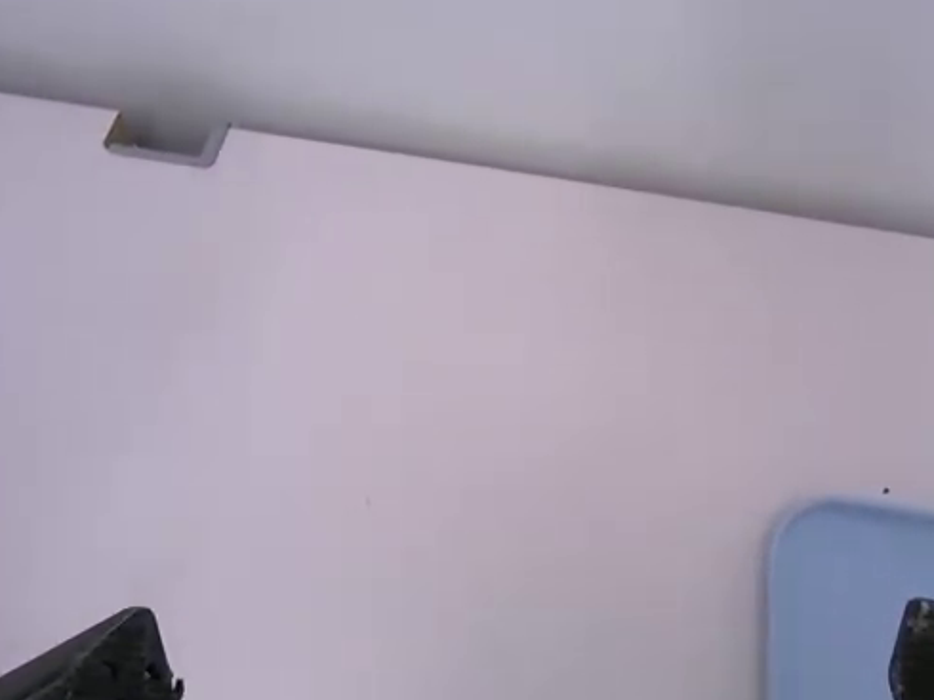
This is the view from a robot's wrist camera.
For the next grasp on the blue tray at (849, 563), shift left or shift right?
Right
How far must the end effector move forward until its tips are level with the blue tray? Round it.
20 cm
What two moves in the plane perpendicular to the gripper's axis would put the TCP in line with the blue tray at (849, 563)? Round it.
Right by 15 cm, down by 16 cm
